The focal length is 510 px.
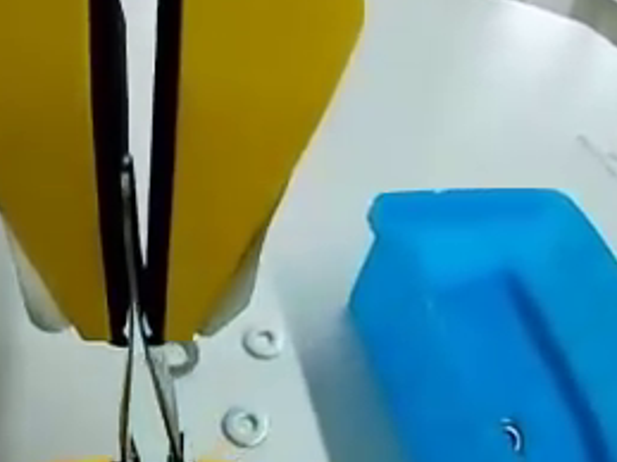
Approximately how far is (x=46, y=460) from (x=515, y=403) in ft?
0.603

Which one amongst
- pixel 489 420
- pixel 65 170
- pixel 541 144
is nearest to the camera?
pixel 65 170

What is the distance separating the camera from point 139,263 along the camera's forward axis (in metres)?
0.064

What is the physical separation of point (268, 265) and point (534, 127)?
31.1 centimetres

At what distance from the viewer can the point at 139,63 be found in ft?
1.070

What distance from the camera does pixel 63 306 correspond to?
2.18 inches

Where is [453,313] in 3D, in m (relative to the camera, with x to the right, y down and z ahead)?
(0.068, 0.036, 0.224)

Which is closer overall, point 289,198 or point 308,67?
point 308,67

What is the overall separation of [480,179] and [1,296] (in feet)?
0.928

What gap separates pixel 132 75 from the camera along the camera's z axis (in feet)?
1.024

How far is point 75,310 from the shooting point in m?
0.056

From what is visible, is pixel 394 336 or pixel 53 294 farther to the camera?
pixel 394 336

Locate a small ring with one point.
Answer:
(175, 363)

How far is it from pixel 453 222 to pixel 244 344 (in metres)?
0.098

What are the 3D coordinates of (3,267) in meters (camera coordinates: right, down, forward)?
(-0.123, 0.015, 0.179)

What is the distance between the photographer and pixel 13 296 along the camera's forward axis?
0.171 metres

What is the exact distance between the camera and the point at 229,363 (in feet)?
0.586

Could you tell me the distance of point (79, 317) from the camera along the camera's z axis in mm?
57
